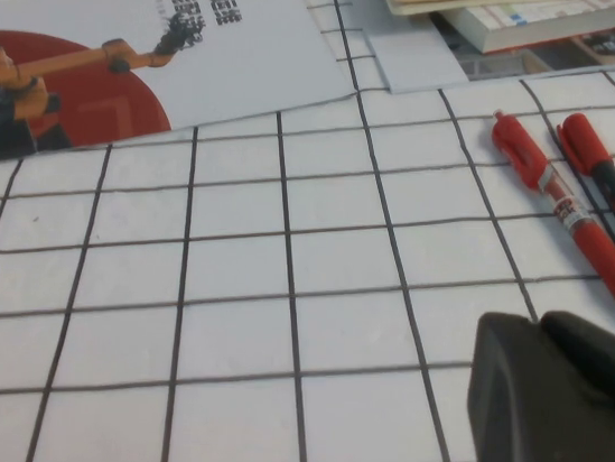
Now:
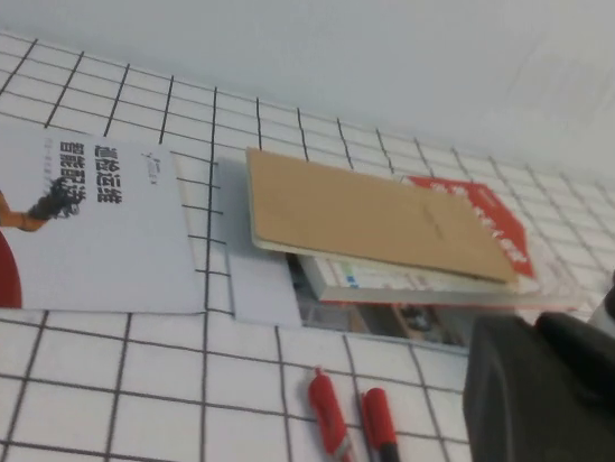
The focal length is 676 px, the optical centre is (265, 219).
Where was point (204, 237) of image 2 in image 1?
[337, 29]
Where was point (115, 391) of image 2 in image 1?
[282, 179]
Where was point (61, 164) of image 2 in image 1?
[172, 2]
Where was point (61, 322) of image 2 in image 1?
[211, 133]
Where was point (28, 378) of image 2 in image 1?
[193, 185]
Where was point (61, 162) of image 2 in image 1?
[172, 0]
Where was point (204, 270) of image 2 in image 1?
[346, 58]
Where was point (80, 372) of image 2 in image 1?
[241, 171]
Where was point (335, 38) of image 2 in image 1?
out of view
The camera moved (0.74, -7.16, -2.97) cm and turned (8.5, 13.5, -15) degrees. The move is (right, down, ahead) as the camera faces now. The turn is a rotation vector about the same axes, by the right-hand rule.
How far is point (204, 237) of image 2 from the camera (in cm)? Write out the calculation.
Match in image 1: (337, 29)
Lens distortion: small
Corrected for the turn = (337, 29) rotated by (-8.5, -13.5, 15) degrees = (211, 137)
Parallax in y = 137 - 237 = -100 px
Pixels from centre = 137 - 219 = -82 px
Depth = (focal length × move down - pixels from centre × move ahead) / parallax = (676 × (-7.16) - (-82) × (-2.97)) / (-100) = (-4840.16 - 243.54) / (-100) = -5083.7 / (-100) = 50.8 cm
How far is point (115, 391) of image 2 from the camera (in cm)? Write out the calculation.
Match in image 1: (282, 179)
Lens distortion: small
Corrected for the turn = (282, 179) rotated by (-8.5, -13.5, 15) degrees = (119, 264)
Parallax in y = 264 - 391 = -127 px
Pixels from centre = 264 - 219 = 45 px
Depth = (focal length × move down - pixels from centre × move ahead) / parallax = (676 × (-7.16) - 45 × (-2.97)) / (-127) = (-4840.16 - (-133.65)) / (-127) = -4706.51 / (-127) = 37.1 cm
